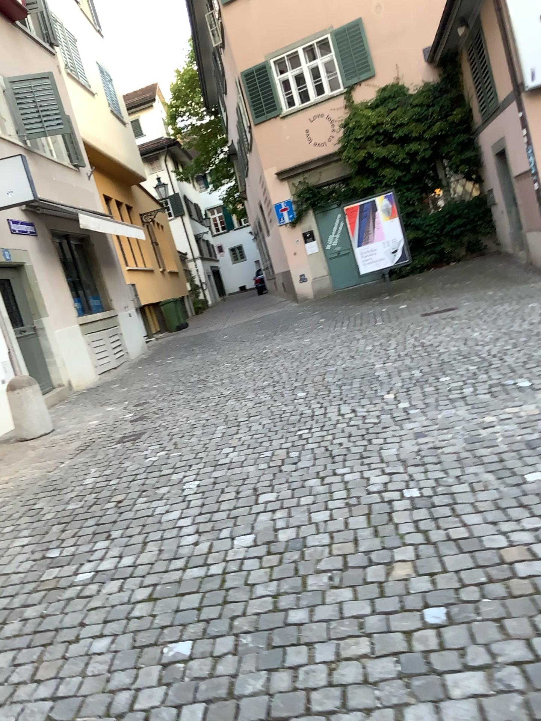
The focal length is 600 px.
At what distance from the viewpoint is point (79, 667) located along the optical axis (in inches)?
89.7

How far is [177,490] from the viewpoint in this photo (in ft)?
12.7

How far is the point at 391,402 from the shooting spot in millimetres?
4684

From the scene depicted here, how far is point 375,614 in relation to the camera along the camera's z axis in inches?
86.0

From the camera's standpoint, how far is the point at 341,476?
3.51 metres

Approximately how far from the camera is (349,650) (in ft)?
6.63

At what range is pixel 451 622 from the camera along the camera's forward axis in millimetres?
2043

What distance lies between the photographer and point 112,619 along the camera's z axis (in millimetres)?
2547

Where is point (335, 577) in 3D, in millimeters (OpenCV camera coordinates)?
(273, 927, 2479)

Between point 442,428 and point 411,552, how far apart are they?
152cm

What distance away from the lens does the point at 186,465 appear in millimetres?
4344

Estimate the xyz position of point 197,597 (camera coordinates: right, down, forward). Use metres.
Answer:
(-0.31, 1.04, 2.57)

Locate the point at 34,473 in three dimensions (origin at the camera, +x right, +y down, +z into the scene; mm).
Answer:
(-1916, 982, 4895)

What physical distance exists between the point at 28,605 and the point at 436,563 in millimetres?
1890

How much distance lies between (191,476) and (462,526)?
6.51 ft

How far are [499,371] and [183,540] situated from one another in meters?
2.94

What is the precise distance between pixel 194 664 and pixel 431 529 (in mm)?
1176
